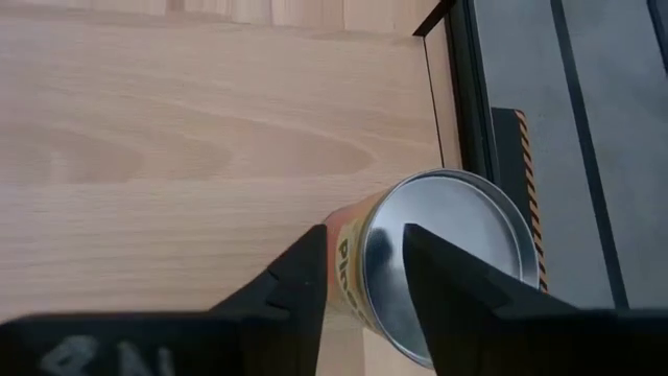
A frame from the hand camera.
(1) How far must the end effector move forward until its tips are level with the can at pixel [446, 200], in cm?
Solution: 2.1 centimeters
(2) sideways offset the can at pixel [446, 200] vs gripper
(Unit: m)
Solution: 0.031 meters to the right
